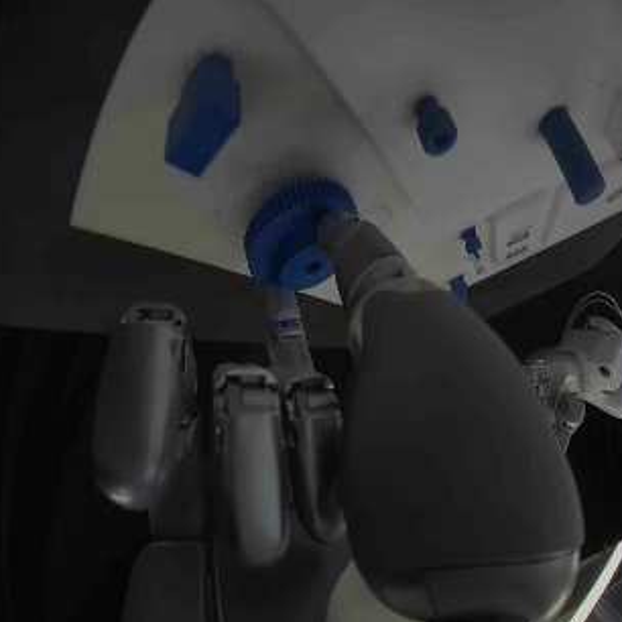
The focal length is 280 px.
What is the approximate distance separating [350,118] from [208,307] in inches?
6.62

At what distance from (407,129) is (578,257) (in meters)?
0.54

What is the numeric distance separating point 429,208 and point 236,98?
119mm

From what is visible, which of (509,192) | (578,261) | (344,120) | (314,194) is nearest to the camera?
(344,120)

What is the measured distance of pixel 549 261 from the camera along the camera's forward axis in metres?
0.33

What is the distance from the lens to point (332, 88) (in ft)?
0.30

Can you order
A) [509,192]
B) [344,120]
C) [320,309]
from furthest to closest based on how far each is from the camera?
[320,309] → [509,192] → [344,120]

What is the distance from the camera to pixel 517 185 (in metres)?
0.15

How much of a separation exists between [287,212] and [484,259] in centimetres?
24.5

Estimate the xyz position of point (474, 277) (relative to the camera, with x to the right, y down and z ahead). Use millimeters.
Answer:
(209, -38, 310)

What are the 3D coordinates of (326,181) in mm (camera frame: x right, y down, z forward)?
(7, -51, 131)

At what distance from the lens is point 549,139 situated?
3.35 inches

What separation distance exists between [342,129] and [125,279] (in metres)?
0.15

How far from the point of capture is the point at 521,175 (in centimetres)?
14.4

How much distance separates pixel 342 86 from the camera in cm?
7.5

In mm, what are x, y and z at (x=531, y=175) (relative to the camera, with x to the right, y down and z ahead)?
(151, -81, 143)

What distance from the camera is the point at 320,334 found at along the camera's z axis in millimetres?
362

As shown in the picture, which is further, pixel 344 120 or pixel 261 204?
pixel 261 204

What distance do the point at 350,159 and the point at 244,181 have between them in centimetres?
5.0

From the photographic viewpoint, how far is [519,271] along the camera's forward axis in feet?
1.13

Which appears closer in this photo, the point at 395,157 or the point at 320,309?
the point at 395,157

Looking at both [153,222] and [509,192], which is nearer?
[153,222]

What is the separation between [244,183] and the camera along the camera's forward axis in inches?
4.79
